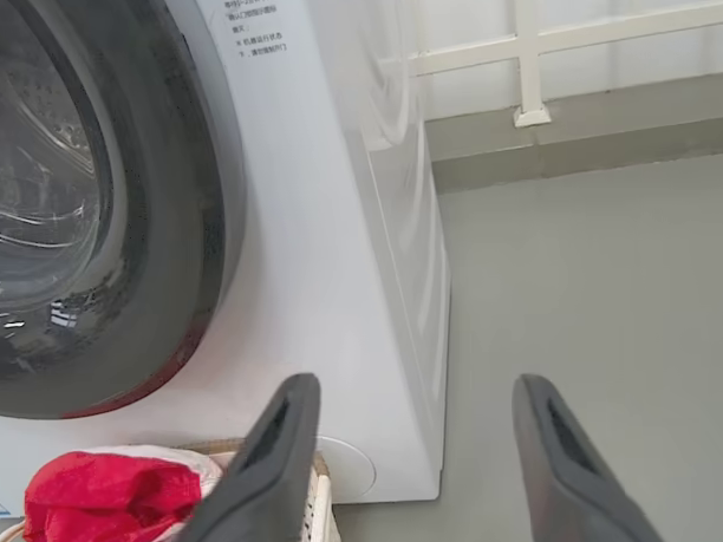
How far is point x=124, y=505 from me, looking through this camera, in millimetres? 510mm
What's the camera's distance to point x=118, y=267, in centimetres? 41.6cm
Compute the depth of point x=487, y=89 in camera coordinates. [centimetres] 120.0cm
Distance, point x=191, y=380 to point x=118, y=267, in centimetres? 13.6cm
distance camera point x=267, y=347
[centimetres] 47.3cm
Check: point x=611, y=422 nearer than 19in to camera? no
